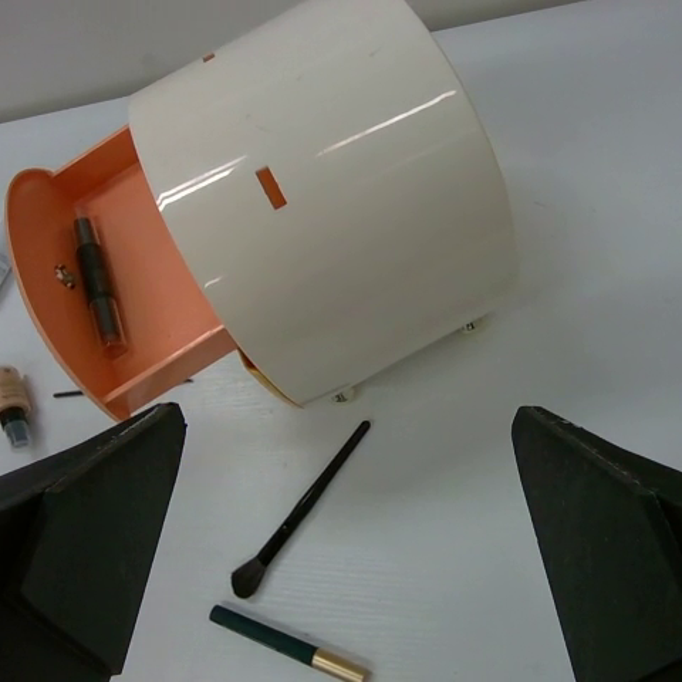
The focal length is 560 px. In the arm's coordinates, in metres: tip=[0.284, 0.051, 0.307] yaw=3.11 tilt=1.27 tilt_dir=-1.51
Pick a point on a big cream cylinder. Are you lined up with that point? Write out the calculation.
Big cream cylinder: at (316, 157)
Spot straight below the gripper: (463, 520)
Gap right in the image ≈ -0.036 m
Gap up in the image ≈ 0.154 m
Image right, in the arm's axes = (cos(yaw), sin(yaw)) = (cos(3.11), sin(3.11)) = (-1.000, 0.032)
Image up, in the arm's axes = (-sin(yaw), cos(yaw)) = (-0.032, -1.000)
Move = gap right × image right + gap up × image up = -0.036 × (-1.000, 0.032) + 0.154 × (-0.032, -1.000) = (0.031, -0.155) m
Target = tip + move = (0.284, 0.051) + (0.031, -0.155) = (0.315, -0.104) m
Distance to move = √(0.031² + (-0.155)²) = 0.158 m
Lined up (within 0.02 m)? 0.158 ≥ 0.02, so no
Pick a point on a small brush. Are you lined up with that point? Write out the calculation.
Small brush: at (246, 578)
Spot straight below the gripper: (463, 520)
Gap right in the image ≈ -0.172 m
Gap up in the image ≈ -0.040 m
Image right, in the arm's axes = (cos(yaw), sin(yaw)) = (cos(3.11), sin(3.11)) = (-1.000, 0.032)
Image up, in the arm's axes = (-sin(yaw), cos(yaw)) = (-0.032, -1.000)
Move = gap right × image right + gap up × image up = -0.172 × (-1.000, 0.032) + (-0.040) × (-0.032, -1.000) = (0.173, 0.034) m
Target = tip + move = (0.284, 0.051) + (0.173, 0.034) = (0.457, 0.085) m
Distance to move = √(0.173² + 0.034²) = 0.176 m
Lined up (within 0.02 m)? 0.176 ≥ 0.02, so no
